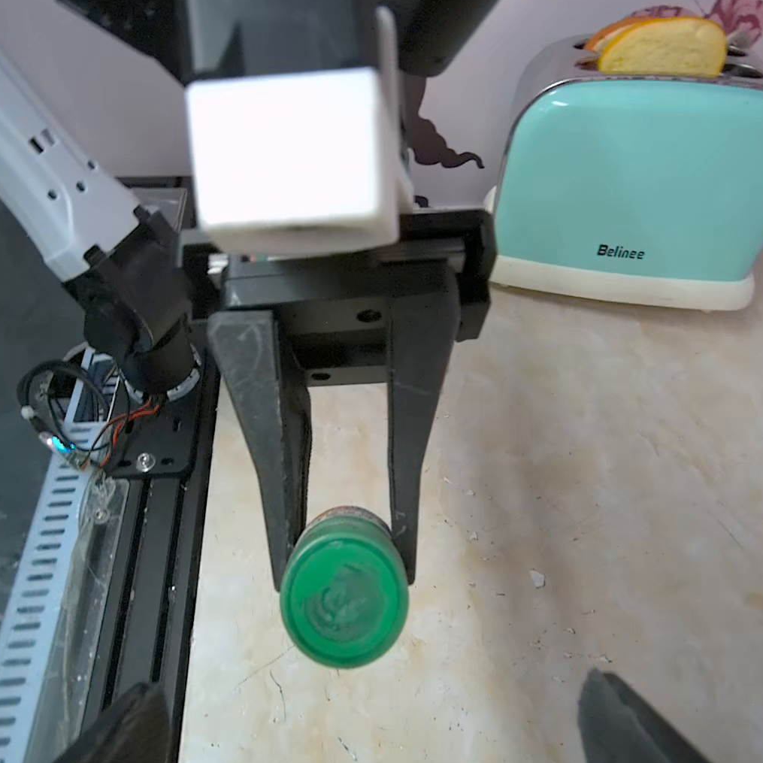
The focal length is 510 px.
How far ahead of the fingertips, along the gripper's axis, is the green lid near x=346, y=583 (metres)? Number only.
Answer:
0.035
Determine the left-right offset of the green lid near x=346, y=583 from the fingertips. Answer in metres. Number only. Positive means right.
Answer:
-0.007
